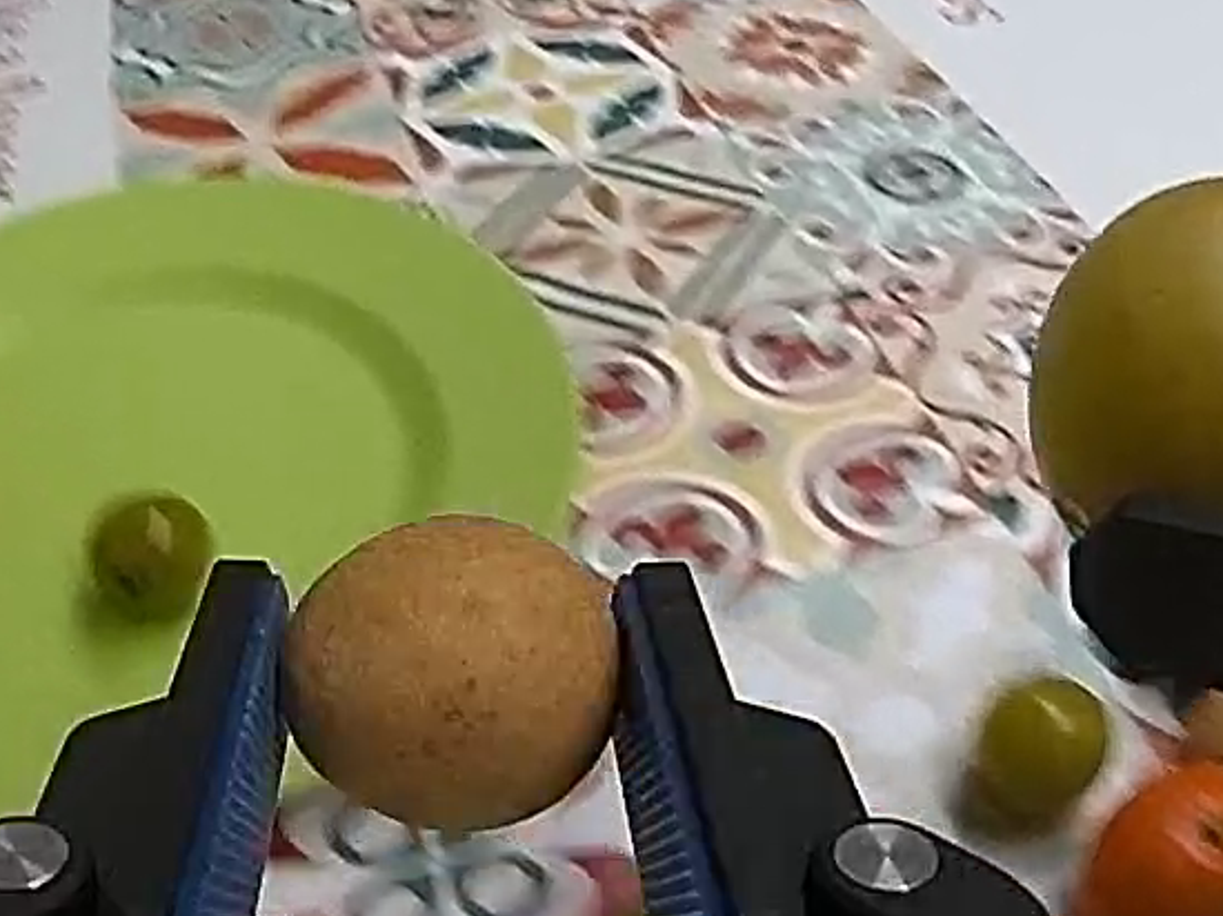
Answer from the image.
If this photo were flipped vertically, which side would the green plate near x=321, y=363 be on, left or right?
Left
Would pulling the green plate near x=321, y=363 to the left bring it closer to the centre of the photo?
No
